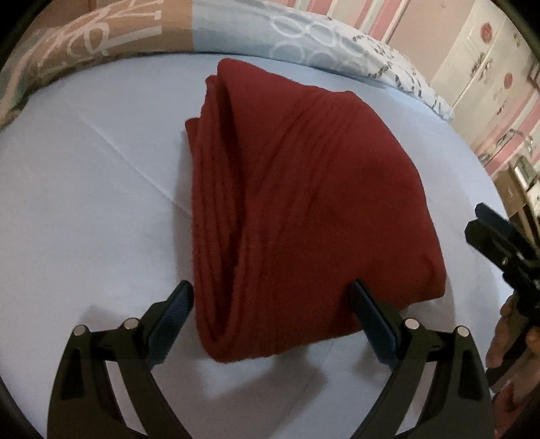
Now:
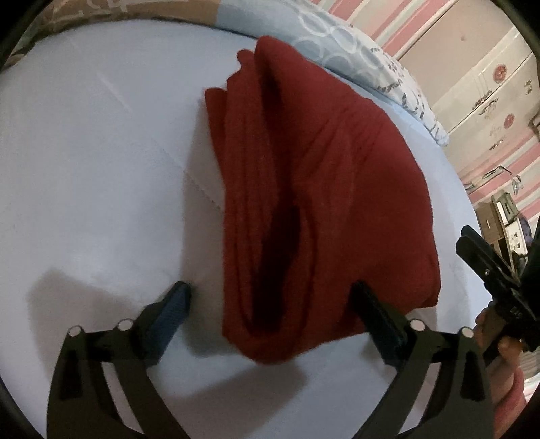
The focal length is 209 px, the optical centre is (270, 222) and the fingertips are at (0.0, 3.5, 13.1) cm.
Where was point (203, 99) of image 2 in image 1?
[185, 130]
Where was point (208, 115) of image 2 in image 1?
[190, 145]
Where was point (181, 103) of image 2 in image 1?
[165, 138]
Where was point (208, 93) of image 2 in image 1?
[188, 124]
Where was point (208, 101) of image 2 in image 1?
[189, 132]
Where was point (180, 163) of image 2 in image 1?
[169, 194]
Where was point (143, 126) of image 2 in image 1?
[134, 165]
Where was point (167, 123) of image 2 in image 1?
[155, 160]
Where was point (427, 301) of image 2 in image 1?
[427, 294]
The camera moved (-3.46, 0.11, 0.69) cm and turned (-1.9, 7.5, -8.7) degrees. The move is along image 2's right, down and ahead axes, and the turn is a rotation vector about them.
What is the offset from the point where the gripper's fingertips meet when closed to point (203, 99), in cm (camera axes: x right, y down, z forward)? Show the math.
Match in image 1: (185, 130)
Lens distortion: noticeable, but triangulation still works here
Without the rotation = (185, 130) rotated by (1.9, -7.5, 8.7) degrees = (167, 101)
Parallax in x = 167 - 203 = -36 px
Pixels from centre = 167 - 270 = -103 px
Depth = (focal length * move right - pixels from centre * move ahead) / parallax = (209 * (-3.46) - (-103) * 0.69) / (-36) = (-723.14 - (-71.07)) / (-36) = -652.07 / (-36) = 18.1 cm
Right of the camera ≈ -6.9 cm
Down from the camera ≈ -12.7 cm
From the fingertips = (right, down, depth) - fingertips = (-6.9, -12.7, 18.1) - (0.0, 3.5, 13.1) = (-6.9, -16.2, 5.0) cm
Between the fingers? no
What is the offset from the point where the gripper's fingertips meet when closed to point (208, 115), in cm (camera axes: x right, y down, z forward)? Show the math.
Match in image 1: (190, 145)
Lens distortion: noticeable, but triangulation still works here
Without the rotation = (190, 145) rotated by (1.9, -7.5, 8.7) degrees = (170, 118)
Parallax in x = 170 - 208 = -38 px
Pixels from centre = 170 - 270 = -100 px
Depth = (focal length * move right - pixels from centre * move ahead) / parallax = (209 * (-3.46) - (-100) * 0.69) / (-38) = (-723.14 - (-69)) / (-38) = -654.14 / (-38) = 17.2 cm
Right of the camera ≈ -5.8 cm
Down from the camera ≈ -10.1 cm
From the fingertips = (right, down, depth) - fingertips = (-5.8, -10.1, 17.2) - (0.0, 3.5, 13.1) = (-5.8, -13.6, 4.1) cm
Between the fingers? no
